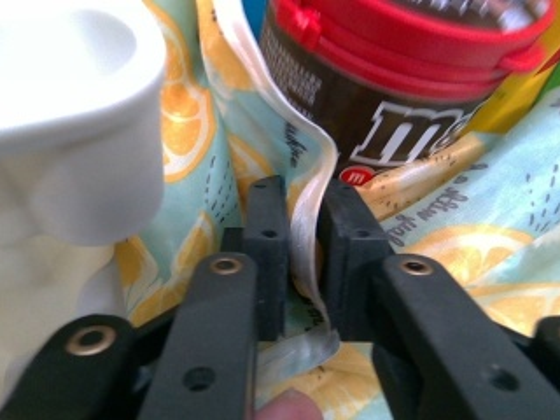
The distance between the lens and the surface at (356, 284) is 8.5 cm.
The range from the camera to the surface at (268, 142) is 10.8 cm.
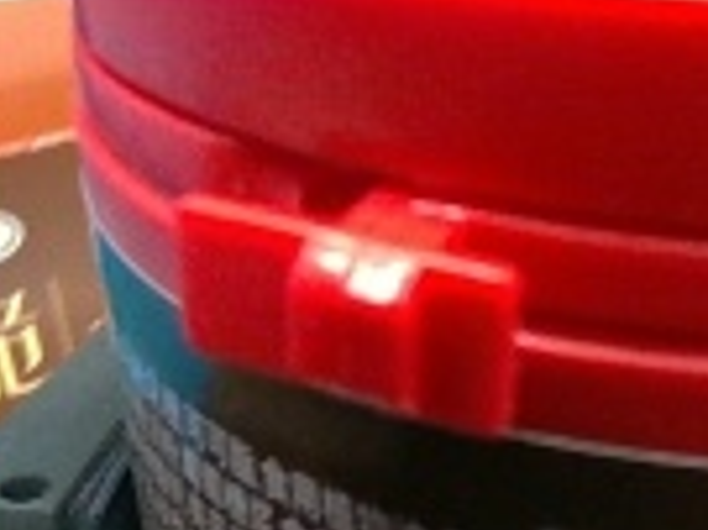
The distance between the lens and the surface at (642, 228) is 4.2 cm.
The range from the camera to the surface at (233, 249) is 4.9 cm.
